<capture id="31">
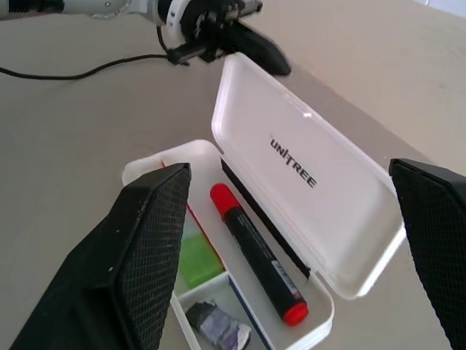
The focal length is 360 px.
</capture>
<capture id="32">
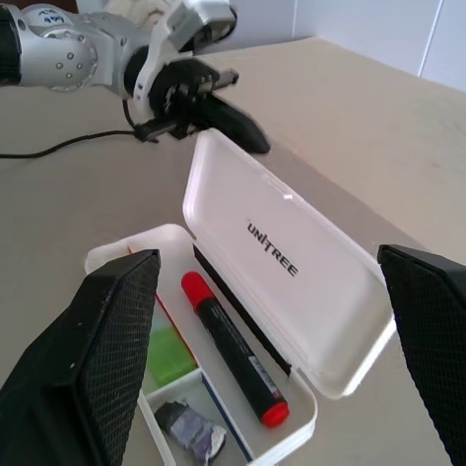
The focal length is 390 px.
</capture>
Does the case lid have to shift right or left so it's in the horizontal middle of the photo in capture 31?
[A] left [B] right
[A]
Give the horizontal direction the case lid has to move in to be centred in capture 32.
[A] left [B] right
[A]
